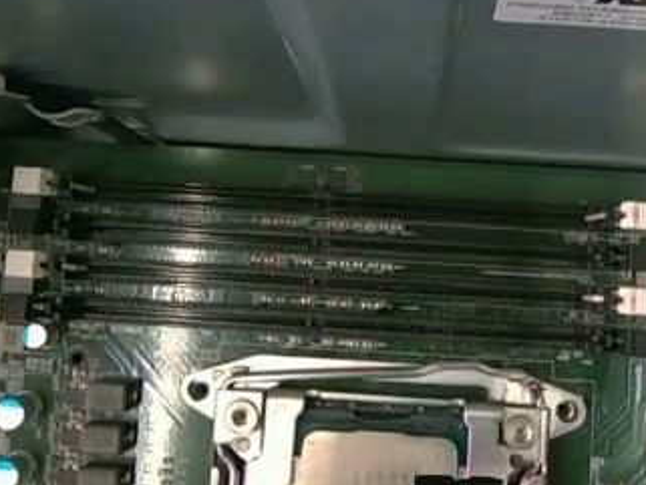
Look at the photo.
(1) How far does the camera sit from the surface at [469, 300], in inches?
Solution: around 8.0 in
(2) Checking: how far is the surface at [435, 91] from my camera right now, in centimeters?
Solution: around 14.6 cm
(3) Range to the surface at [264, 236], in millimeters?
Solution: around 208 mm
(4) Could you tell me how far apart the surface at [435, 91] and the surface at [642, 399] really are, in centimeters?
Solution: around 10.5 cm
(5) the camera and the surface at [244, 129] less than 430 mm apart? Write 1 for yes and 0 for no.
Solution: 1
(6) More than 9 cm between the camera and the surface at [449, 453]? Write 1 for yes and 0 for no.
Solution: 1
